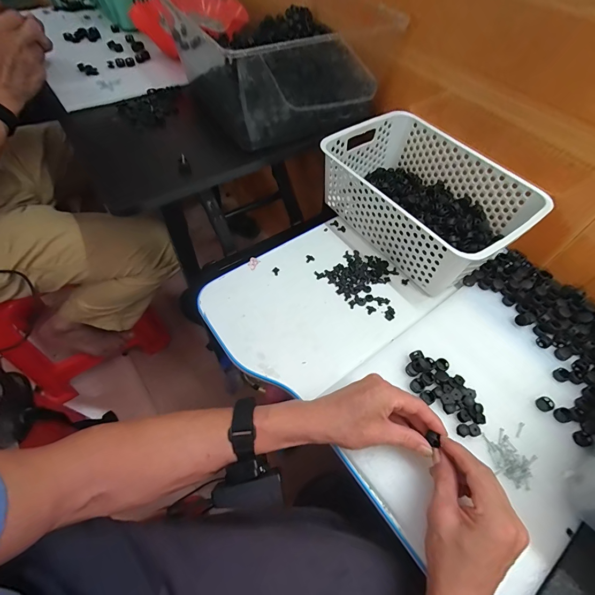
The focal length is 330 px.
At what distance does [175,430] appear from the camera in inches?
13.01

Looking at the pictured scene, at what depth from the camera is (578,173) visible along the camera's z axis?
17.40 inches

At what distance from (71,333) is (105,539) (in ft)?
2.178

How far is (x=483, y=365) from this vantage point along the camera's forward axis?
0.444 m

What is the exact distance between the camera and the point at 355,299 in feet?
1.633

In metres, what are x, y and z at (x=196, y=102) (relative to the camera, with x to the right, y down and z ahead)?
(-0.181, -0.350, 0.588)

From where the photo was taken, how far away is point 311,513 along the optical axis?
43.8cm

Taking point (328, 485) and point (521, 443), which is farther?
point (328, 485)

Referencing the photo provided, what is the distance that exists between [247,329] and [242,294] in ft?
0.200

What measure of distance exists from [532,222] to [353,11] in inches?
19.36

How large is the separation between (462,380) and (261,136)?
0.462 m

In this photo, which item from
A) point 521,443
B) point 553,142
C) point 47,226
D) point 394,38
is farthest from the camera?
point 47,226

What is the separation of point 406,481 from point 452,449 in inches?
2.74

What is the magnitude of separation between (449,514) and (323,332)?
0.247 meters

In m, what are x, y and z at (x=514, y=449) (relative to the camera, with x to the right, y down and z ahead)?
(0.250, 0.175, 0.378)

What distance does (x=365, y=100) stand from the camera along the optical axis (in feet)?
1.935

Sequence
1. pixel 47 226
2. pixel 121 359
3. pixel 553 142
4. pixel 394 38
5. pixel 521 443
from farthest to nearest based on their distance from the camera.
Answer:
pixel 121 359
pixel 47 226
pixel 394 38
pixel 553 142
pixel 521 443

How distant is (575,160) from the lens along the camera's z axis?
438 millimetres

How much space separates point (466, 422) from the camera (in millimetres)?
388

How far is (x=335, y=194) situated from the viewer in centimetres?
56.3

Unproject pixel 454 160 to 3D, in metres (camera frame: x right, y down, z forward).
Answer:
(0.268, -0.234, 0.561)

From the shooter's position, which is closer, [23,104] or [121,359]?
[23,104]

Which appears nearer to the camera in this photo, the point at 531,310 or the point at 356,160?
the point at 531,310
